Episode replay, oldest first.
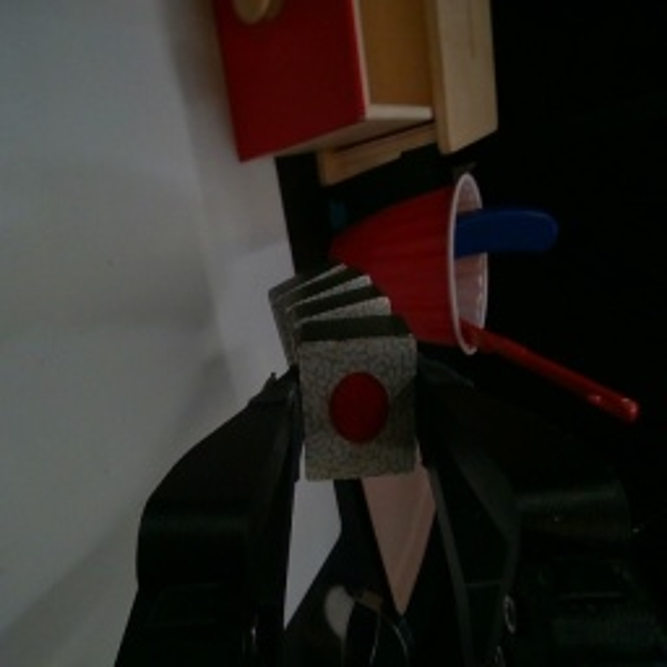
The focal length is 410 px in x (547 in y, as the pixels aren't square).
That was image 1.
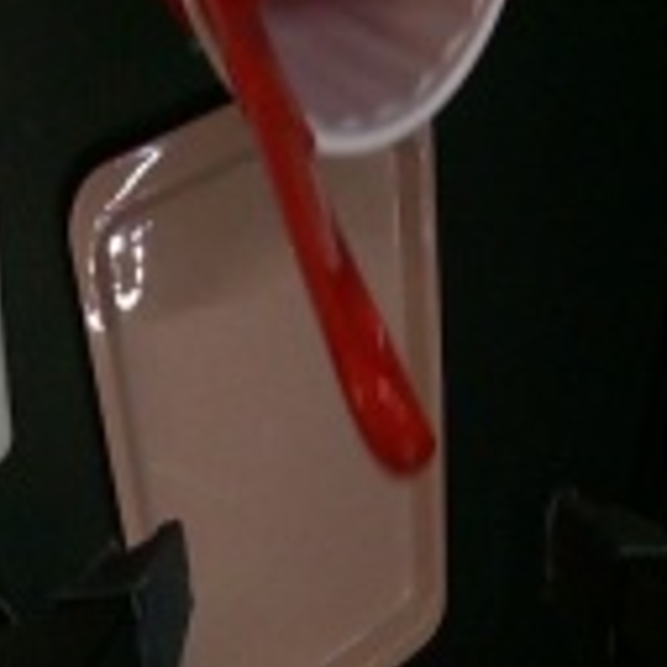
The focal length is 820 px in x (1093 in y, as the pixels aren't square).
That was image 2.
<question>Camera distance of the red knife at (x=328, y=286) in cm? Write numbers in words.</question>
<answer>thirteen centimetres</answer>
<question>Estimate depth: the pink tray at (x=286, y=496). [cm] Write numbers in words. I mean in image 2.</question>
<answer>thirty-five centimetres</answer>
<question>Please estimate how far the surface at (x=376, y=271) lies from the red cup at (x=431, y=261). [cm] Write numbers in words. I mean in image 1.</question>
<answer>five centimetres</answer>
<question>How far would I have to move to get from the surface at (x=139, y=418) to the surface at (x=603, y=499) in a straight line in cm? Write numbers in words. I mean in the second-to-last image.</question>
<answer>nineteen centimetres</answer>
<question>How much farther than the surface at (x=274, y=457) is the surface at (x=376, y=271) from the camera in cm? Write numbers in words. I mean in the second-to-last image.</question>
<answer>twenty-one centimetres</answer>
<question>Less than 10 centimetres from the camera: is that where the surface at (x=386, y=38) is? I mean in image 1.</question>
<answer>no</answer>
